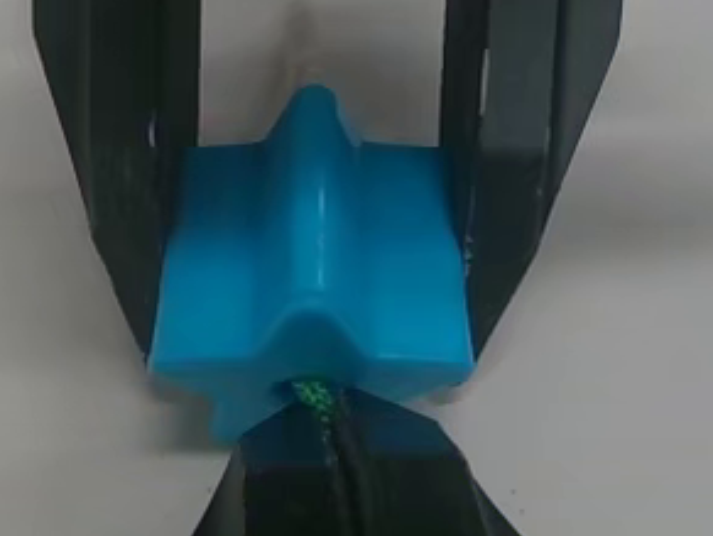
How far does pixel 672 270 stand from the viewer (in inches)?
5.07

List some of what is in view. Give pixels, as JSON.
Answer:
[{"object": "lace", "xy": [312, 402]}]

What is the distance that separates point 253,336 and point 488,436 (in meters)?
0.036

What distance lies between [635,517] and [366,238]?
0.043 meters

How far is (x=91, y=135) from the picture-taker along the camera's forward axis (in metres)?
0.099

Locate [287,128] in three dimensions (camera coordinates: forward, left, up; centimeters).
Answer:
(10.5, 0.8, 1.5)

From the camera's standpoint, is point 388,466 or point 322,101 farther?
point 322,101

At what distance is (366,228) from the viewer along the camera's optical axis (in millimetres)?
103

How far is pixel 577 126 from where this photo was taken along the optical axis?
10.3 cm

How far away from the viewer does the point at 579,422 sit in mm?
116

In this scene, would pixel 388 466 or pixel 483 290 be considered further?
pixel 483 290

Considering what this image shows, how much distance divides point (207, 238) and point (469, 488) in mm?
41

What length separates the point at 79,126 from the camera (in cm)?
10.0

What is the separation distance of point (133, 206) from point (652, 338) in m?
0.065

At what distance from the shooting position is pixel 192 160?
110 mm

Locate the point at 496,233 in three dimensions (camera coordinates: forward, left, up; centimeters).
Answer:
(10.3, -1.4, 0.3)

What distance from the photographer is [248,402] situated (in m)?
0.100
